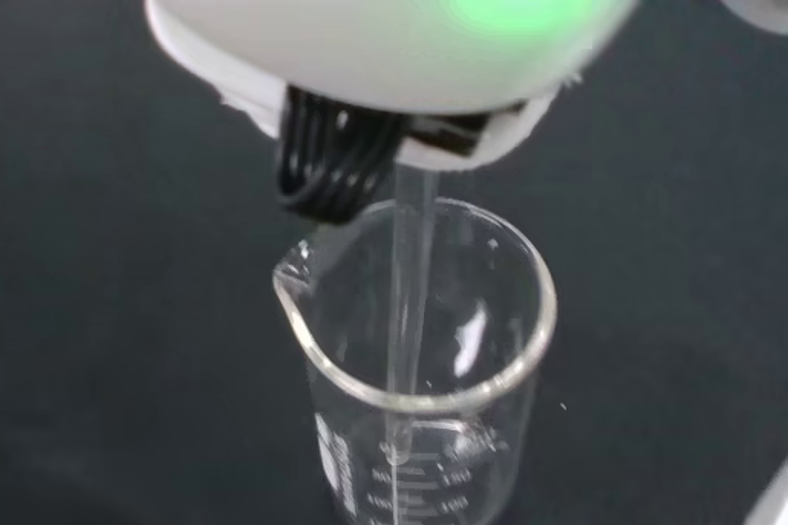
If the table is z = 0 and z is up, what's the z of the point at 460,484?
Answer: 5.0 centimeters.
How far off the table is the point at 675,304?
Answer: 0.0 centimeters.
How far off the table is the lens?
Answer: 28.6 centimeters.
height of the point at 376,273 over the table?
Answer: 7.9 centimeters.
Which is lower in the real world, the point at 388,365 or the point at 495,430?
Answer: The point at 388,365.
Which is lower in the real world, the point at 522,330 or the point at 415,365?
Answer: The point at 415,365.
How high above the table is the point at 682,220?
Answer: 0.0 centimeters.
